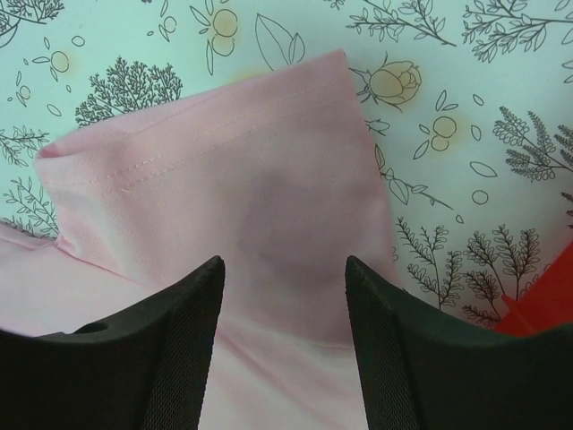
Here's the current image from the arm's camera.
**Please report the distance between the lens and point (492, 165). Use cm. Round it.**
14 centimetres from the camera.

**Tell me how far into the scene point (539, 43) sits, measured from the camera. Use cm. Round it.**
Around 12 centimetres.

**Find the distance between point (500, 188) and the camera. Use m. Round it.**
Looks like 0.14 metres.

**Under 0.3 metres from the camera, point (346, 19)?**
yes

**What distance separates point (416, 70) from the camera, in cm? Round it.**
13 centimetres from the camera.

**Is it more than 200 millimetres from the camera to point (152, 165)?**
no

